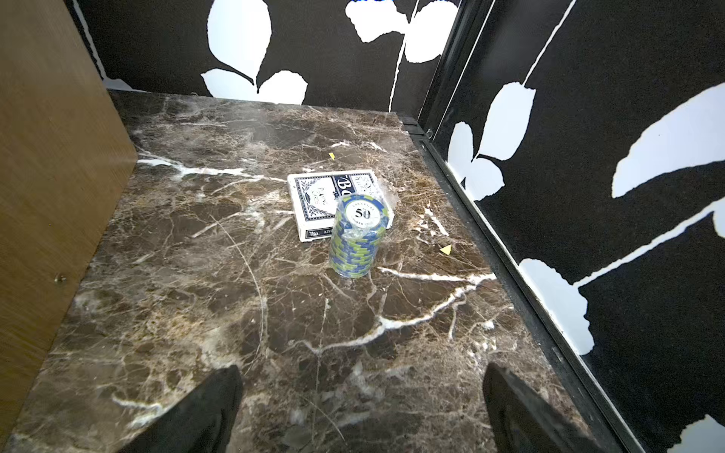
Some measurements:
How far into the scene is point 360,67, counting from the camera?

37.9 cm

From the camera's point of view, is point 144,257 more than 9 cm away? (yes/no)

yes

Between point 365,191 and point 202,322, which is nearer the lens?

point 202,322

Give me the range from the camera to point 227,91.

35.9 cm

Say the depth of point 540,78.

28.4 cm

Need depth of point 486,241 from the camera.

31.9 cm

